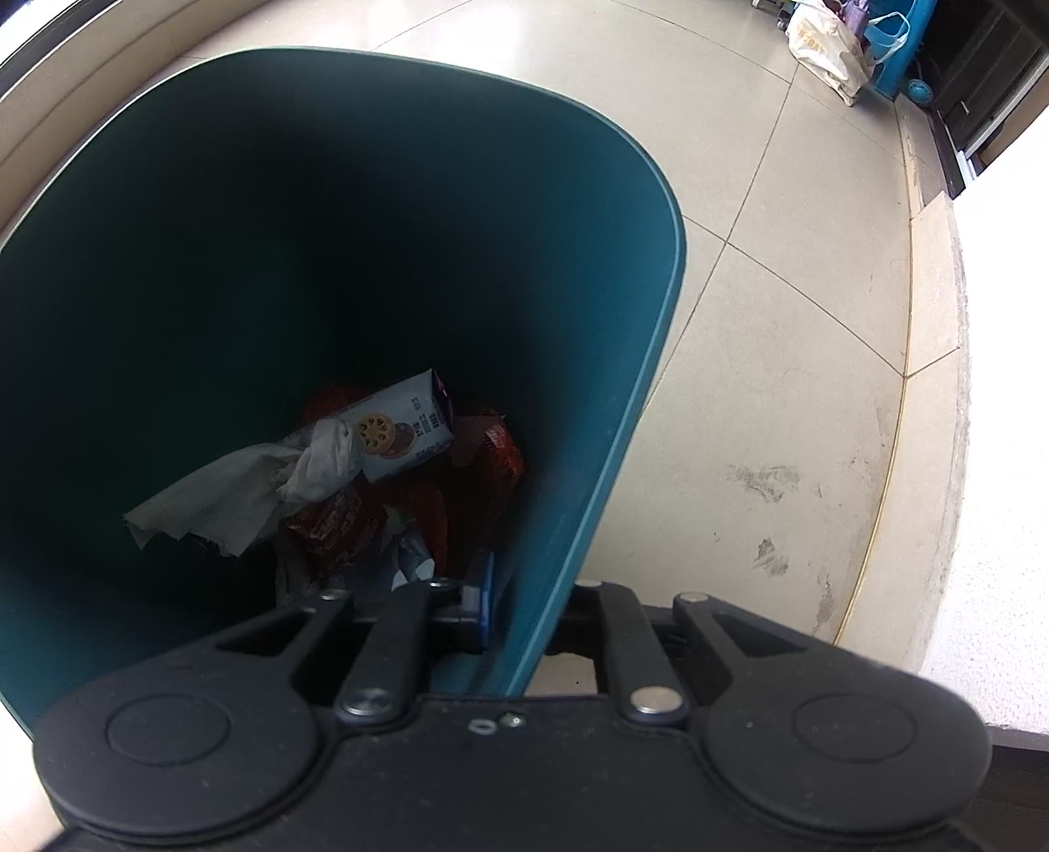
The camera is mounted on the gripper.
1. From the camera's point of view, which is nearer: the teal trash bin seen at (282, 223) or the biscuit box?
teal trash bin
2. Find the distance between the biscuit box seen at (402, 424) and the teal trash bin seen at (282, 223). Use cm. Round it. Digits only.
14
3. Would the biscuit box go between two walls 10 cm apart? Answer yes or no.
yes
